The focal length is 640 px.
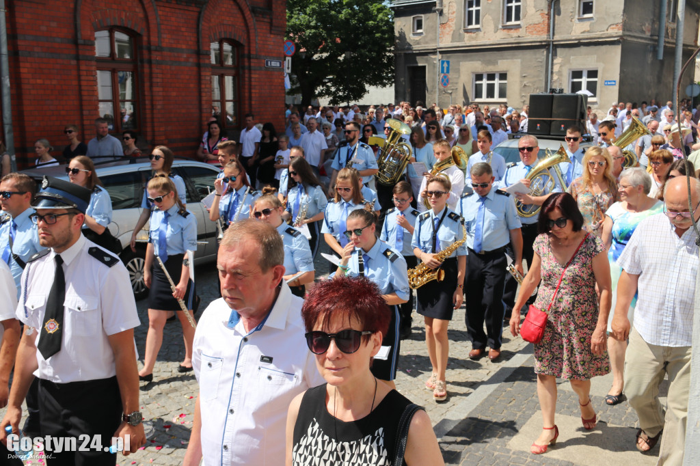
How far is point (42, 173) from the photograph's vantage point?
7758 mm

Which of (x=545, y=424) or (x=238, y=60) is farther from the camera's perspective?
(x=238, y=60)

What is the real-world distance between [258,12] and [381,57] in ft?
82.4

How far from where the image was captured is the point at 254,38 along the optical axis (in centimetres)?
1573

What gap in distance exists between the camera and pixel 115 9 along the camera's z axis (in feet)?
41.2

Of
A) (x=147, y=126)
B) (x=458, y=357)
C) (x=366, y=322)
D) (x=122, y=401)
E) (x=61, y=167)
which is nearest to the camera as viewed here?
(x=366, y=322)

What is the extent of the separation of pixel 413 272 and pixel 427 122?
26.7 feet

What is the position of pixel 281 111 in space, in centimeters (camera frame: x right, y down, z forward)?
(-183, -326, 1709)

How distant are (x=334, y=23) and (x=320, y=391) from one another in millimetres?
38209

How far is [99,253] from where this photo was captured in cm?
359

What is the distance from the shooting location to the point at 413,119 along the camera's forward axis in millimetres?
18375

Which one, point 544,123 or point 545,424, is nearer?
point 545,424

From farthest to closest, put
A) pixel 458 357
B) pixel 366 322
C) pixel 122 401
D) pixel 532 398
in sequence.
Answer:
1. pixel 458 357
2. pixel 532 398
3. pixel 122 401
4. pixel 366 322

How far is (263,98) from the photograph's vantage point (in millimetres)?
16375

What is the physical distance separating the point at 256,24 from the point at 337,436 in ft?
48.7

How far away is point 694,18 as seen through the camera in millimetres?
36594

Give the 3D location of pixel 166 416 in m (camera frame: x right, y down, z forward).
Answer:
(-1.56, 1.56, 5.41)

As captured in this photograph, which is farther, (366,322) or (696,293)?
(696,293)

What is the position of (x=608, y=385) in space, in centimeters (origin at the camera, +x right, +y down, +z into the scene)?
(238, 140, 586)

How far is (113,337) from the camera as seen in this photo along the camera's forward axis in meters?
3.52

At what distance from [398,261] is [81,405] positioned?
102 inches

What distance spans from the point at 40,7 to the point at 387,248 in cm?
929

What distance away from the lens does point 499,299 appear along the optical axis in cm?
664
